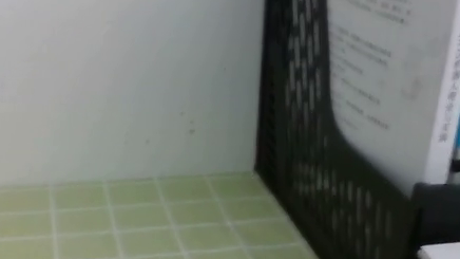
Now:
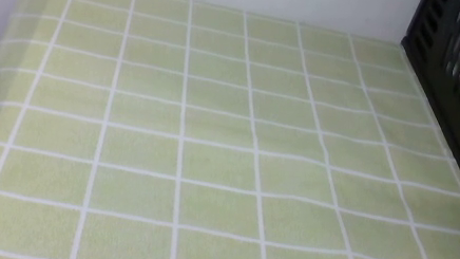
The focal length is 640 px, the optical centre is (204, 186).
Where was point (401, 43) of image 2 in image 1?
[254, 170]
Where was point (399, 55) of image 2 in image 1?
[254, 182]
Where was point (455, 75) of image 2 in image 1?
[302, 192]
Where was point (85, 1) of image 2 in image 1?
out of view
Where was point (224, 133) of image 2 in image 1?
out of view
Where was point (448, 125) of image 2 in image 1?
[311, 238]
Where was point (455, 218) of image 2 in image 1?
out of view
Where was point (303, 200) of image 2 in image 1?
out of view
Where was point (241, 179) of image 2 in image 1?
out of view
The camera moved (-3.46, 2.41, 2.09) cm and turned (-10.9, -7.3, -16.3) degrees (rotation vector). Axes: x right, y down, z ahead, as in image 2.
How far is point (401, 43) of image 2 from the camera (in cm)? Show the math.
Same point in image 1: (254, 170)
Lens distortion: small
Corrected for the turn = (254, 170) rotated by (10.9, 7.3, 16.3) degrees = (359, 73)
Shift in x = 359 - 401 = -42 px
Pixels from centre = 359 - 204 = 155 px
Depth = (focal length · move right - pixels from centre · move ahead) / shift = (640 · (-3.46) - 155 · 2.09) / (-42) = (-2214.4 - 323.95) / (-42) = -2538.35 / (-42) = 60.4 cm
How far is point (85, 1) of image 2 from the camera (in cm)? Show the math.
Same point in image 1: out of view, so can't triangulate
Estimated depth ≈ 53.7 cm
